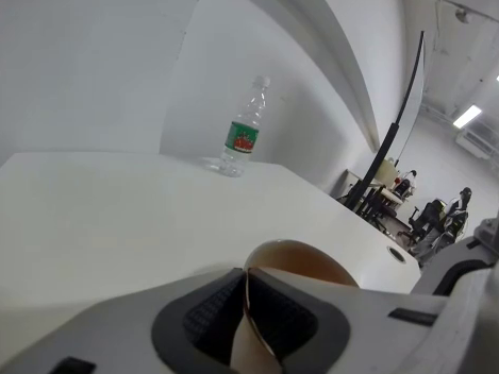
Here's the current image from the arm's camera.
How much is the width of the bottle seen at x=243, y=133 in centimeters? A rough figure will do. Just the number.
6

